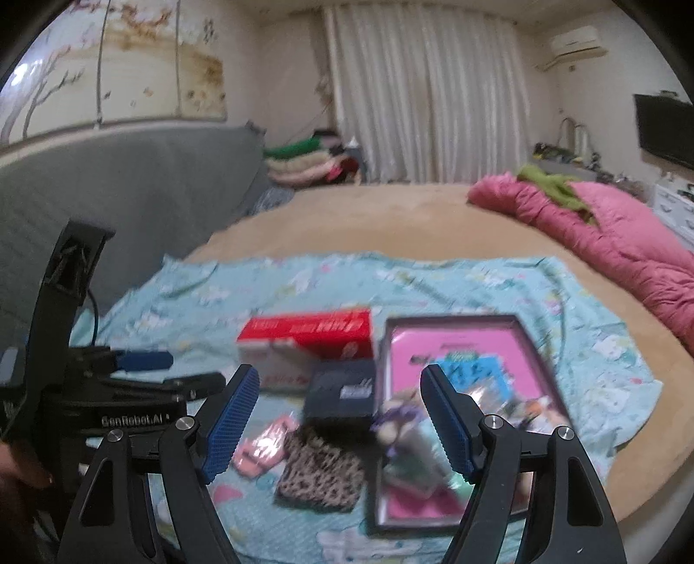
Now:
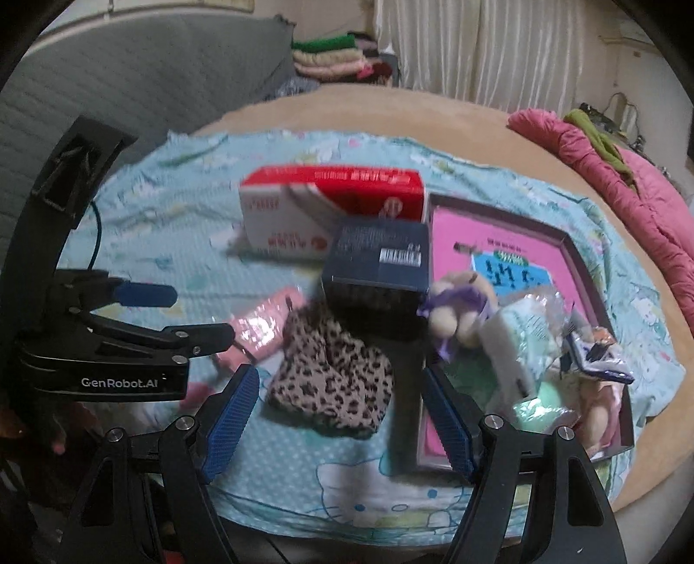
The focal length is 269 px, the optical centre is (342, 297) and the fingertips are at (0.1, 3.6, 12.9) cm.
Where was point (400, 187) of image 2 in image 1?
[353, 333]
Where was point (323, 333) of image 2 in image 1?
[311, 446]
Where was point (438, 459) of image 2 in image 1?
[401, 520]
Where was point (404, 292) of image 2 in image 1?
[358, 417]
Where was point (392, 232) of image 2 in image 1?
[350, 372]
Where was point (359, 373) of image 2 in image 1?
[338, 471]
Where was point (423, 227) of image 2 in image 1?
[373, 363]
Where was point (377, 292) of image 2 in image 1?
[341, 419]
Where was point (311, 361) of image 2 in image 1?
[304, 466]
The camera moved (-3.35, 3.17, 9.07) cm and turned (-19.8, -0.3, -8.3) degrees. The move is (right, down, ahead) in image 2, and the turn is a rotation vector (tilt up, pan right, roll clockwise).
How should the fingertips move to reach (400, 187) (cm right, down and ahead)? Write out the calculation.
In image 1: (353, 333)
Lens distortion: too large to triangulate
Estimated depth ~ 21.2 cm
Right of the camera ~ 4.9 cm
Down from the camera ~ -9.4 cm
Offset = (right, down, depth) - fingertips = (4.9, -9.4, 21.2) - (0.1, 3.6, 12.9) = (4.8, -13.0, 8.3) cm
Would the fingertips close on that exact spot? no
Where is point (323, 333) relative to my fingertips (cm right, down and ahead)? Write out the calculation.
In image 1: (311, 446)
Lens distortion: too large to triangulate
Estimated depth ~ 19.9 cm
Right of the camera = (x - centre x) * depth / focal length = (323 - 342) * 19.9 / 269 = -1.4 cm
Down from the camera = (y - centre y) * depth / focal length = (333 - 297) * 19.9 / 269 = 2.7 cm
Offset = (right, down, depth) - fingertips = (-1.4, 2.7, 19.9) - (0.1, 3.6, 12.9) = (-1.5, -0.9, 7.0) cm
Would the fingertips close on that exact spot? no
